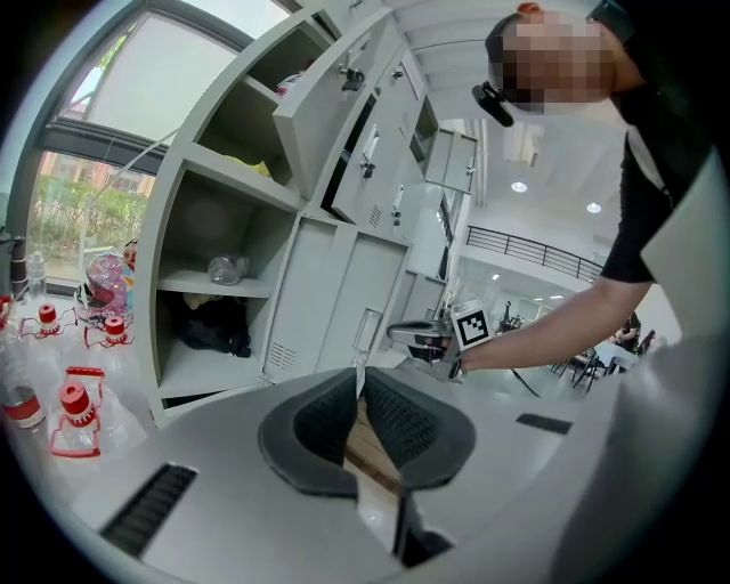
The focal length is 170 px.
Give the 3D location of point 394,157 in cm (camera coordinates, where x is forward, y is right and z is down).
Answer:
(52.3, 10.6, -46.5)

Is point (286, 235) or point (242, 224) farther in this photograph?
point (242, 224)

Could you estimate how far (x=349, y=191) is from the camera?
38.7 centimetres

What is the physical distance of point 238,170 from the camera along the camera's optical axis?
0.229 m

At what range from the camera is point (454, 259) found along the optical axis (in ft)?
17.952

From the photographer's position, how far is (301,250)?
38.2cm

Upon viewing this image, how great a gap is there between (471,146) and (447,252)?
1946mm

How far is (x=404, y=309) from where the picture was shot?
853 mm

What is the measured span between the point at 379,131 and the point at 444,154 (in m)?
0.653

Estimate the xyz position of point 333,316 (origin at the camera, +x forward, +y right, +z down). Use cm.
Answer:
(36.3, -6.7, 6.2)

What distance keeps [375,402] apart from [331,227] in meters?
0.350

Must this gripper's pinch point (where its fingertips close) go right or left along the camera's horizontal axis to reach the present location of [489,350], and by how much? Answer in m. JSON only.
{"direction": "right", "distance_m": 0.217}

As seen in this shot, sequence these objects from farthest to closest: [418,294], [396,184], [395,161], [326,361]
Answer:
[418,294]
[396,184]
[395,161]
[326,361]

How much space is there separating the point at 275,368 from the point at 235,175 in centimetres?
44.2

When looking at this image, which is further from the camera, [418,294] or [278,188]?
[418,294]

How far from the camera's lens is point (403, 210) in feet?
2.322

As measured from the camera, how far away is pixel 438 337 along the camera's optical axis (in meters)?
0.295

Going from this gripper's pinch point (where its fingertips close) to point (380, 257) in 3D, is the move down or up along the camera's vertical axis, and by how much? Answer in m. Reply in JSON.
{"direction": "up", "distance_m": 0.116}

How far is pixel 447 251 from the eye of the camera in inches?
100.12

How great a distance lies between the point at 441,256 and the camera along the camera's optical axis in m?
1.257

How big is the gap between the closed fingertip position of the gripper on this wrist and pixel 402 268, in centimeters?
25.7

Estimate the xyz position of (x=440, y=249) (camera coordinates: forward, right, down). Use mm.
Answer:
(1189, 564, -285)

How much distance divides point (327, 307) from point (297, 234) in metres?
0.182

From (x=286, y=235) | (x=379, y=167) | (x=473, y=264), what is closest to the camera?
(x=286, y=235)

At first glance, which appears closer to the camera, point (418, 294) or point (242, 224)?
point (242, 224)

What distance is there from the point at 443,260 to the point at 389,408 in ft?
8.707

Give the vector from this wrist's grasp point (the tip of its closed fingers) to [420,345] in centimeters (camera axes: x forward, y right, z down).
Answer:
(20.0, 9.9, 5.6)
